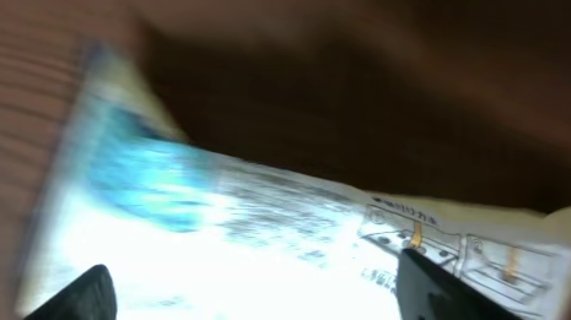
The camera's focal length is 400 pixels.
Is point 89,253 nearer the camera than point 281,19 is? (Y/N)
Answer:
N
Is point 494,292 less than 8 centimetres out from the lens? (Y/N)
Answer:
N
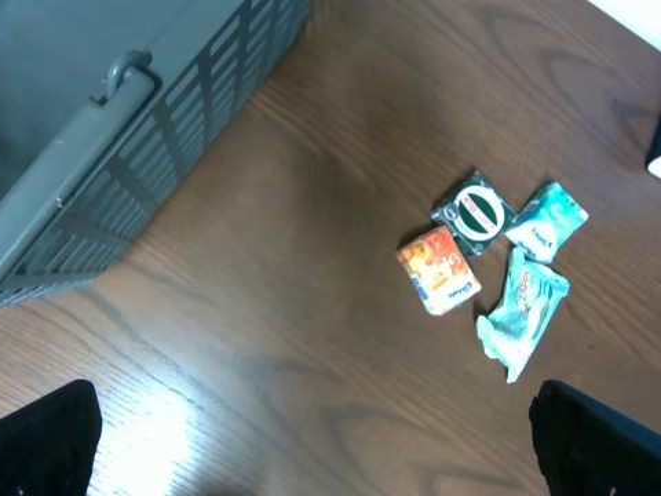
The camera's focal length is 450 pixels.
Is point 449,451 less than 100 centimetres out from the lens? (Y/N)
Answer:
Y
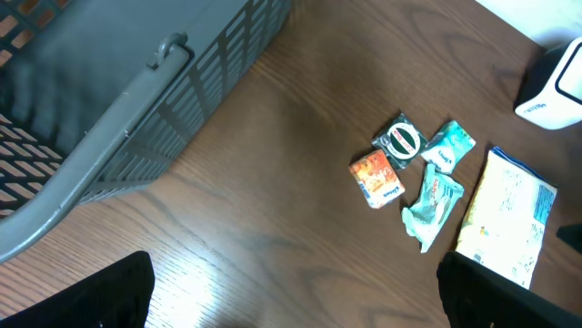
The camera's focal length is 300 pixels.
Is point 462,277 less than 4 centimetres out from the lens? (Y/N)
Answer:
N
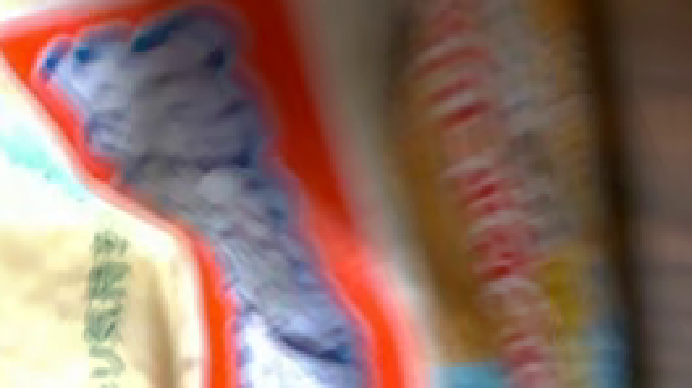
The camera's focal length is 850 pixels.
Is point 213,93 less than 21 centimetres out from the lens? (Y/N)
Answer:
Y
